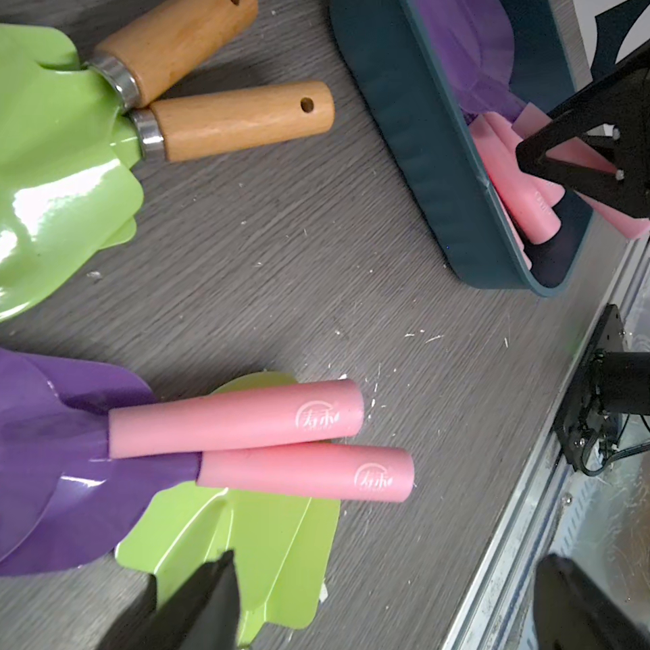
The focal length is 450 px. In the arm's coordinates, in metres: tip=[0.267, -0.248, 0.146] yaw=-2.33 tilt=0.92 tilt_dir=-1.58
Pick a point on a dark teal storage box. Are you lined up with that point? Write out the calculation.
Dark teal storage box: pixel (382, 40)
Where the gripper would land, going straight down: (171, 490)
Offset right in the image ≈ 0.085 m
Offset up in the image ≈ 0.205 m
Image right, in the arm's axes = (cos(yaw), sin(yaw)) = (cos(-2.33), sin(-2.33)) = (-0.688, -0.725)
Image up, in the arm's axes = (-sin(yaw), cos(yaw)) = (0.725, -0.688)
Move = offset right * image right + offset up * image up = 0.085 * (-0.688, -0.725) + 0.205 * (0.725, -0.688) = (0.090, -0.203) m
Target = tip + move = (0.267, -0.248) + (0.090, -0.203) = (0.357, -0.451) m
Length of the move = sqrt(0.090^2 + (-0.203)^2) = 0.222 m
Lined up (within 0.02 m)? 0.222 >= 0.02, so no
